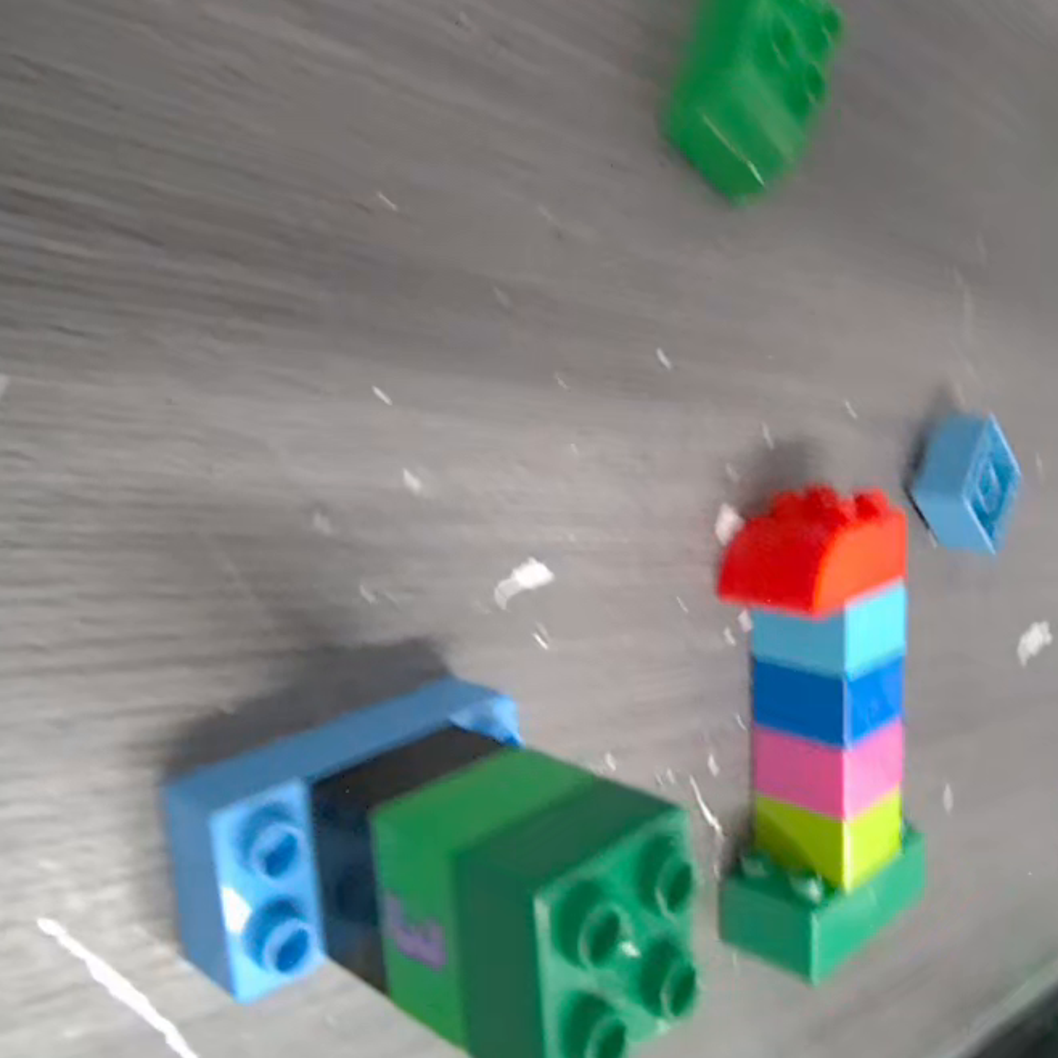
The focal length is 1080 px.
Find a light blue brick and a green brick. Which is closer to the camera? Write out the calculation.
Light blue brick: at (840, 642), depth: about 28.3 cm
Green brick: at (743, 105), depth: about 25.1 cm
Comparison: 25.1 < 28.3
Closer to the camera: green brick
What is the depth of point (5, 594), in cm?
15.9
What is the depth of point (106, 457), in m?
0.17
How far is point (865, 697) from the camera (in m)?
0.29
